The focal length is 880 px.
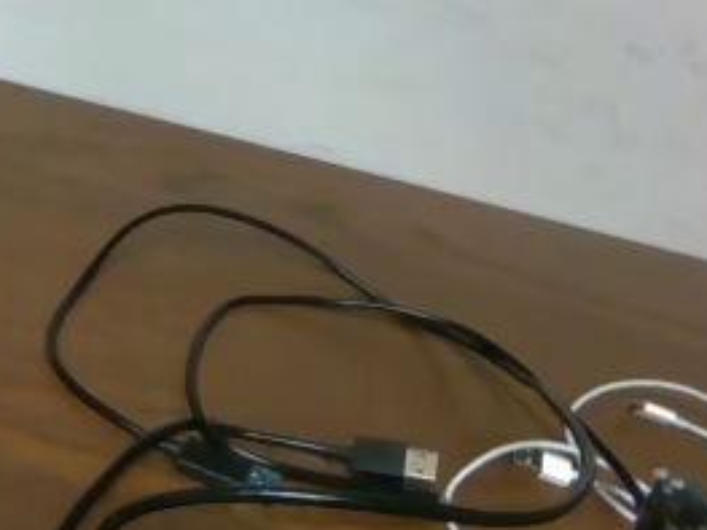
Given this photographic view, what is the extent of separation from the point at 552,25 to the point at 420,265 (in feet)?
0.613

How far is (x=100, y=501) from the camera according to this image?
30.1 centimetres

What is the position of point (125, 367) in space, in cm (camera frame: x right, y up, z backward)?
(-9.8, -4.4, -36.5)

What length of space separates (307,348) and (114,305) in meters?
0.095

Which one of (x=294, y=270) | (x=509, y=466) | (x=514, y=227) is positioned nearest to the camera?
(x=509, y=466)

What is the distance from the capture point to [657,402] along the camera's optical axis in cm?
49.8

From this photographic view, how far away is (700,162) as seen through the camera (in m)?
0.662

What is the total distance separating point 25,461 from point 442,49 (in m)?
0.402

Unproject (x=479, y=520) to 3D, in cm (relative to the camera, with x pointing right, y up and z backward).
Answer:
(4.8, -10.2, -36.5)

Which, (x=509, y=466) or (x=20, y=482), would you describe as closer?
(x=20, y=482)

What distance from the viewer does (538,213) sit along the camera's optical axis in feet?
2.188

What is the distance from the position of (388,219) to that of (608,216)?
0.628 ft

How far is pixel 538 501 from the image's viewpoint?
39.1cm

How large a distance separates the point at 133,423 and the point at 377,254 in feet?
0.745

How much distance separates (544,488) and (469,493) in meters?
0.040

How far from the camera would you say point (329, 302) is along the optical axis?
46.3 cm

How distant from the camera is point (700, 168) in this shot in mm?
665

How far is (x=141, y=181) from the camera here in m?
0.503

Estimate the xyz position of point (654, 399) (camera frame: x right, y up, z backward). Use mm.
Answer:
(154, -71, -497)

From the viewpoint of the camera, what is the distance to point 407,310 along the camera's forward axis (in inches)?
18.83

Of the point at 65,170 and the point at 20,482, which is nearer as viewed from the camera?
the point at 20,482

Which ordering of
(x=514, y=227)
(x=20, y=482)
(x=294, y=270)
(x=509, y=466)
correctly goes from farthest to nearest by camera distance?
(x=514, y=227)
(x=294, y=270)
(x=509, y=466)
(x=20, y=482)

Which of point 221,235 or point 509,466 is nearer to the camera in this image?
point 509,466
